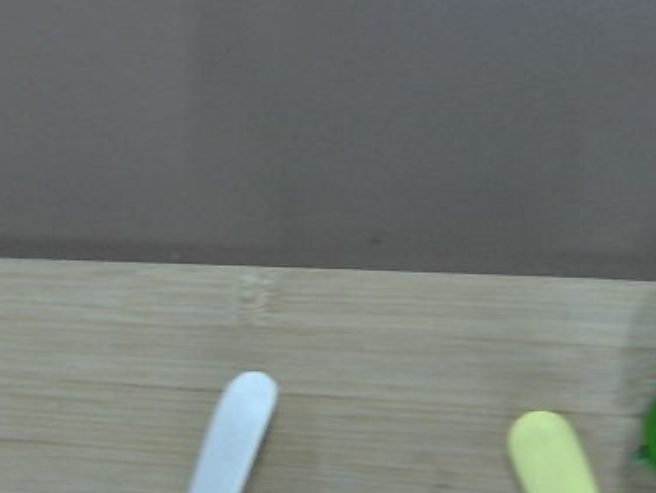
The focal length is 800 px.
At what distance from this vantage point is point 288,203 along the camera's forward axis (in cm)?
29.4

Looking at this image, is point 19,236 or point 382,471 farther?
point 19,236

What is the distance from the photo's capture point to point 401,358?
27.1 cm

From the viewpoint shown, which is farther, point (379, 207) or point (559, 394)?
point (379, 207)

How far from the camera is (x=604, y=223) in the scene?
0.884ft

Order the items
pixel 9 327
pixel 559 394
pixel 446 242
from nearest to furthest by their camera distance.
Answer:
pixel 559 394
pixel 446 242
pixel 9 327

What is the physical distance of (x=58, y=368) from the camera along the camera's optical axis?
29.9 cm

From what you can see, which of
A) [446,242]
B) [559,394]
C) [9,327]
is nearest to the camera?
[559,394]

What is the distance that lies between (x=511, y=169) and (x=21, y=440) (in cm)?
20.0

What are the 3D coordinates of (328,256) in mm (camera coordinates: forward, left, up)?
(292, 0, -3)

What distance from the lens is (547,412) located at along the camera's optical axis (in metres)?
0.256

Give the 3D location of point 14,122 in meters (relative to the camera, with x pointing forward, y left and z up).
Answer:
(0.316, 0.119, 0.048)

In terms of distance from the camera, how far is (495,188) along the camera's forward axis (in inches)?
10.91

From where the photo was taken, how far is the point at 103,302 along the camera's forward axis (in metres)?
0.295

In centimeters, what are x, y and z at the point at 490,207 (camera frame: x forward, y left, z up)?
(27.8, -5.7, 1.4)

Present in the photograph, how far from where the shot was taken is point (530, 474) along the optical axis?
0.835 ft

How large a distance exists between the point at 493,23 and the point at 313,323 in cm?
12.2

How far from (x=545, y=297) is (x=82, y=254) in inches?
6.78

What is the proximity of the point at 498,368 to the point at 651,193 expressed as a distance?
0.079m

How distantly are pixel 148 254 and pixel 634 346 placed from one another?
0.176 meters

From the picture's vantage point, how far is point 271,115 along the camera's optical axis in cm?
29.4

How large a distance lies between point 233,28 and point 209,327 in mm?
109

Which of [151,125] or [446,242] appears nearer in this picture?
[446,242]
